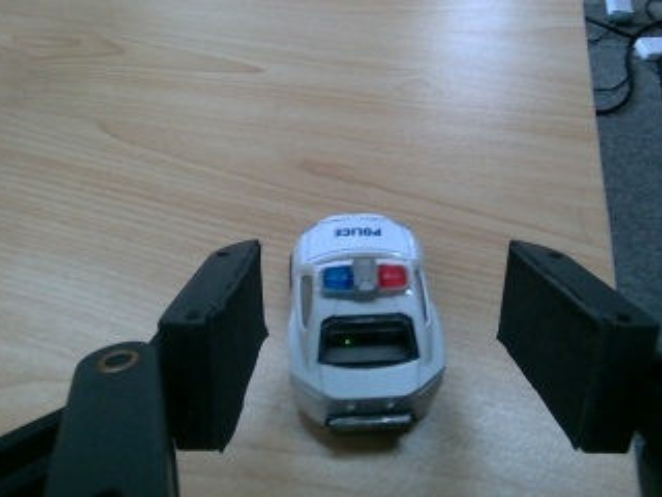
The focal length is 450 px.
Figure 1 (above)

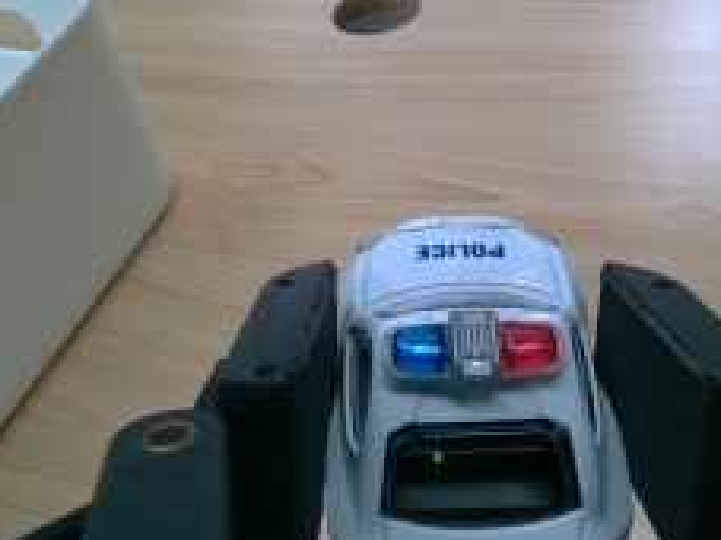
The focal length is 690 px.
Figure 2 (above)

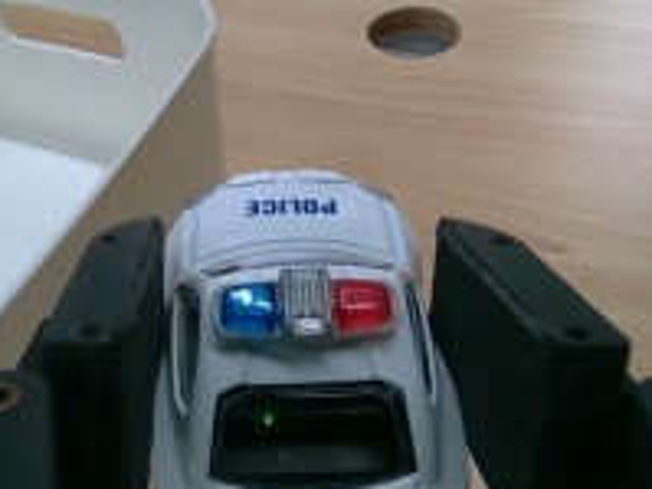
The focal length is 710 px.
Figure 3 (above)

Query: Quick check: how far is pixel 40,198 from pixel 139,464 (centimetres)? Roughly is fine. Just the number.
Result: 27
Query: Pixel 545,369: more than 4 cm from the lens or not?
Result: Yes.
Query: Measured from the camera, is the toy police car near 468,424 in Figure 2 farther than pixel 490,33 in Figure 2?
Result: No.
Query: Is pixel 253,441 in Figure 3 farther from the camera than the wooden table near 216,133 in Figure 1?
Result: No.
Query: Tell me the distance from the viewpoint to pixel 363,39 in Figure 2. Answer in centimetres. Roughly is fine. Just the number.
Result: 36
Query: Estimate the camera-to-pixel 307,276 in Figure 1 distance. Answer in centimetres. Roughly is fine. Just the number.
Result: 12
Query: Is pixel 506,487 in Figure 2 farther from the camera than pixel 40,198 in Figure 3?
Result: No.
